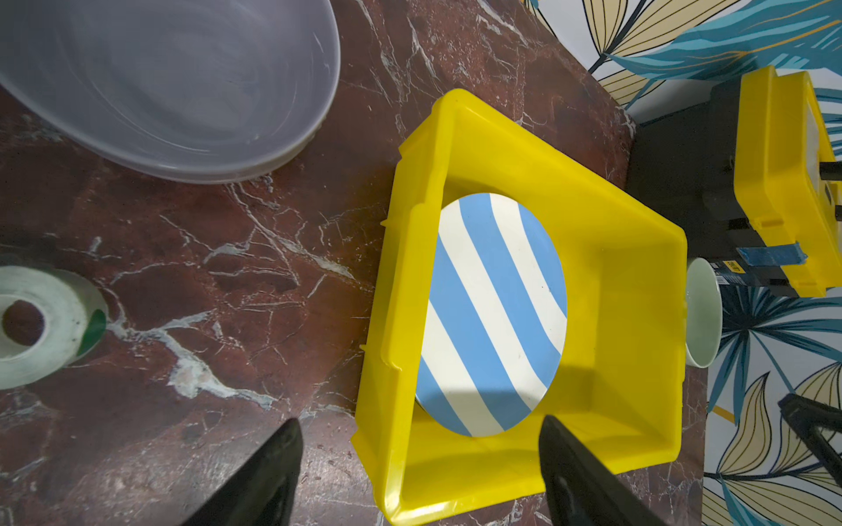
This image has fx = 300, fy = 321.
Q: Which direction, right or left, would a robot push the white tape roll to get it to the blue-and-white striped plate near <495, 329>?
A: right
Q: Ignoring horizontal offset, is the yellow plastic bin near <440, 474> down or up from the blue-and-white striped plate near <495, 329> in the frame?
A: down
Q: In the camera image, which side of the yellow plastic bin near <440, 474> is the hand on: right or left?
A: left
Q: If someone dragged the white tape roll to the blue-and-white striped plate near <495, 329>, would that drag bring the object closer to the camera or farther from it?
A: farther
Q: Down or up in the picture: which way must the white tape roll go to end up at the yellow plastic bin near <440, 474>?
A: down
